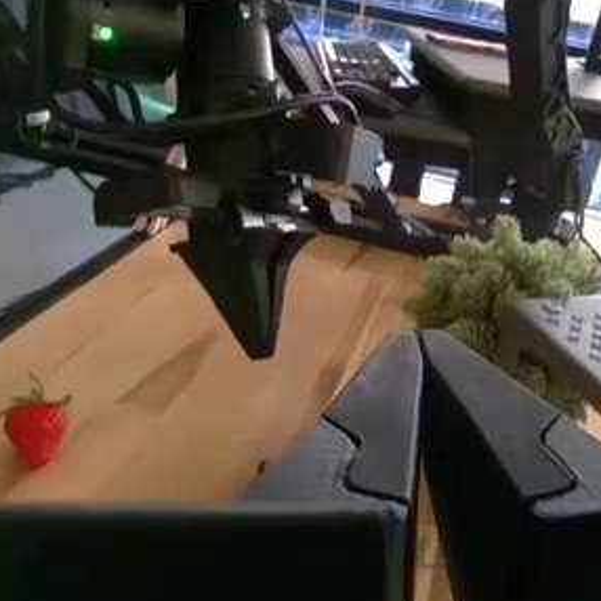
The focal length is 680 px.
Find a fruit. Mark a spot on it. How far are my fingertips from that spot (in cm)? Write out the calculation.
Where the fingertips would meet: at (428, 354), depth ≈ 10.9 cm
Fruit: at (34, 417), depth ≈ 36.5 cm
Ahead = object depth - fingertip depth = 36.5 - 10.9 = 25.6 cm
Right of the fingertips ≈ -18.7 cm
Down from the fingertips ≈ 7.8 cm
Total distance = √(ahead² + right² + down²) = √(25.6² + (-18.7)² + 7.8²) = 32.6 cm
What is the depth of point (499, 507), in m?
0.065
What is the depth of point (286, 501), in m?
0.057
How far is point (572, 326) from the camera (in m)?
0.333
